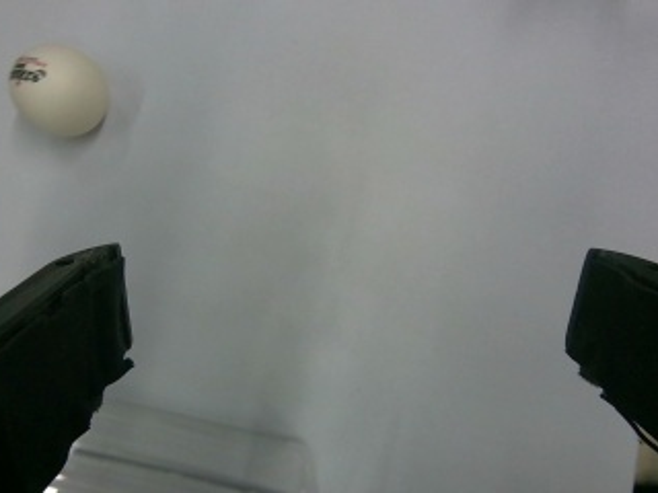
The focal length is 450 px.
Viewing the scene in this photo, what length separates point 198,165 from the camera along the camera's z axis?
22.1 cm

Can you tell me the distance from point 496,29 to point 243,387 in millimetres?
230

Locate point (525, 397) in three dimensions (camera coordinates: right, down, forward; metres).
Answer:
(0.096, 0.074, 0.223)

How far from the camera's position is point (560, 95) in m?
0.245

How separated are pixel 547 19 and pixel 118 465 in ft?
1.039

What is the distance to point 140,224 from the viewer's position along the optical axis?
0.702 feet

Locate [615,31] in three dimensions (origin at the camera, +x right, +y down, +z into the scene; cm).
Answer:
(15.8, -11.8, 25.3)

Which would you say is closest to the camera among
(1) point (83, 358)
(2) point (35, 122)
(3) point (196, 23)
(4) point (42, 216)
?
(1) point (83, 358)

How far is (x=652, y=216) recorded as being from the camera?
242mm

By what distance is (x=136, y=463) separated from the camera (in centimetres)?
19.9

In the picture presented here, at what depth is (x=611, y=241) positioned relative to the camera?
0.781 feet

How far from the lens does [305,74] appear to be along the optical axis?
0.762ft

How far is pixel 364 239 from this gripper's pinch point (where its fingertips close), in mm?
112

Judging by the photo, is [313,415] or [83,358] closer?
[83,358]

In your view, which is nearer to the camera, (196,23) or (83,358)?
(83,358)

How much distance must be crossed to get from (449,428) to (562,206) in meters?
0.127

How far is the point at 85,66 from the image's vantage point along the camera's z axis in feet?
0.631

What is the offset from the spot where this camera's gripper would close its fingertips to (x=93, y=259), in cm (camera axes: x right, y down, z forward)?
(-4.6, -0.5, -3.5)

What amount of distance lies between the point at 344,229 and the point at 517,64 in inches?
5.15

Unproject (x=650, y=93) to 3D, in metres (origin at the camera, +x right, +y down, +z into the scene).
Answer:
(0.175, -0.083, 0.250)

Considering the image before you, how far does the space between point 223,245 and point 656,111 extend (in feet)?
0.796

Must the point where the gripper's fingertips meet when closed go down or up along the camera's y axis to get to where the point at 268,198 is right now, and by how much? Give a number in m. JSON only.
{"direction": "up", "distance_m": 0.032}

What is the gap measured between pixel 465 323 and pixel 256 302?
0.104m

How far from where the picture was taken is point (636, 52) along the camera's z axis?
0.252 m

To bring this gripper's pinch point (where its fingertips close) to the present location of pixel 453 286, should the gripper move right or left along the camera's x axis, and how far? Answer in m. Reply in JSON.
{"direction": "right", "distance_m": 0.058}

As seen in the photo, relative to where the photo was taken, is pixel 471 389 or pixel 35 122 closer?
pixel 35 122

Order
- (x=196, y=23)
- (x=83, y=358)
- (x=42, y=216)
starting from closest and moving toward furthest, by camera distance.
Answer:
(x=83, y=358) < (x=42, y=216) < (x=196, y=23)
